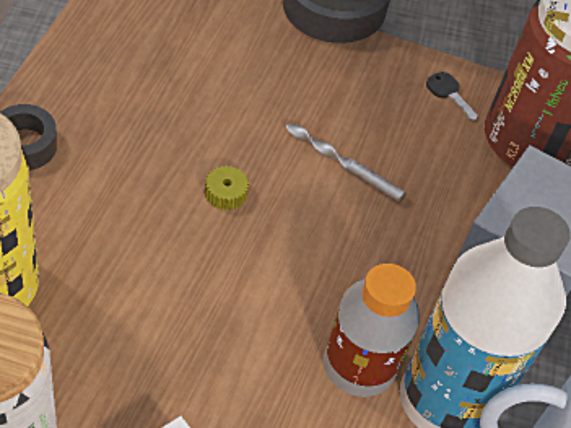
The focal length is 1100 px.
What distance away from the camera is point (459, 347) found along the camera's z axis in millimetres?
647

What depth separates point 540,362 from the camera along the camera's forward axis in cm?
77.3

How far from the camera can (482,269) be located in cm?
62.0

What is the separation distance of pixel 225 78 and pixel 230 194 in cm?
12.8

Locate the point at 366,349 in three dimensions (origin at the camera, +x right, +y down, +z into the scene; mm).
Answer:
(50, 83, 690)

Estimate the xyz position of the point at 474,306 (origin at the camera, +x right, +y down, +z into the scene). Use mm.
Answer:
(102, 51, 623)

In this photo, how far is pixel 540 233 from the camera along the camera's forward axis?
59.4 centimetres

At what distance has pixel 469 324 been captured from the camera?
0.628 meters

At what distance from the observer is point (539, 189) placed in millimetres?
744

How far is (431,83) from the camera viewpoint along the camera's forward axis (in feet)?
2.991

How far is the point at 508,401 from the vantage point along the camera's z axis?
655 millimetres

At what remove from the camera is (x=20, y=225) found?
665 millimetres

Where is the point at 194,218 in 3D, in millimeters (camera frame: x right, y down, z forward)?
(-66, 3, 807)
